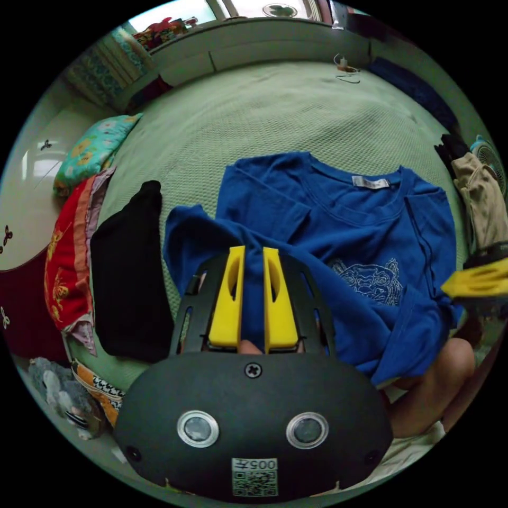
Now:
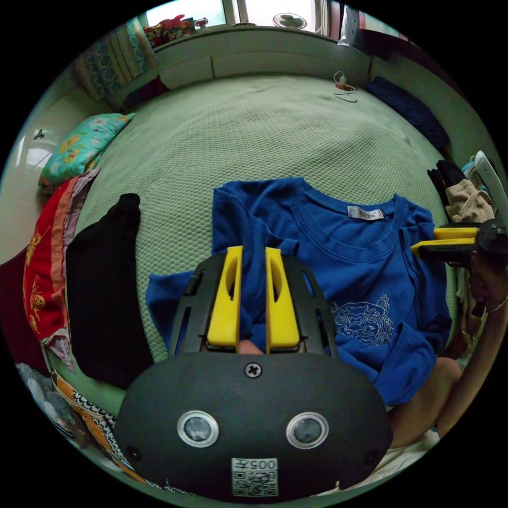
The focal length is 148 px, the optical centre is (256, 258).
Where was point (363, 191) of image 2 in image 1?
[367, 163]
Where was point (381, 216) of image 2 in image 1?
[386, 184]
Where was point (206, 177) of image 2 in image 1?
[219, 160]
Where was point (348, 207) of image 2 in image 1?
[353, 177]
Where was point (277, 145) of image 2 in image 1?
[282, 127]
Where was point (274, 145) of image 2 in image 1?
[279, 127]
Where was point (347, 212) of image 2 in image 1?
[352, 182]
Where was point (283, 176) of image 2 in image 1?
[289, 151]
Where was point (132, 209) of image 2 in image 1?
[154, 194]
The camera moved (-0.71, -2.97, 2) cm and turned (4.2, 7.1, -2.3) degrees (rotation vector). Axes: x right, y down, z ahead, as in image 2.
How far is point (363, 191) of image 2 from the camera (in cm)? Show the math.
Match in image 1: (367, 163)
Lens distortion: too large to triangulate
Depth ≈ 19.8 cm
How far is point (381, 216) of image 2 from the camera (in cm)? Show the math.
Match in image 1: (386, 184)
Lens distortion: too large to triangulate
Depth ≈ 18.0 cm
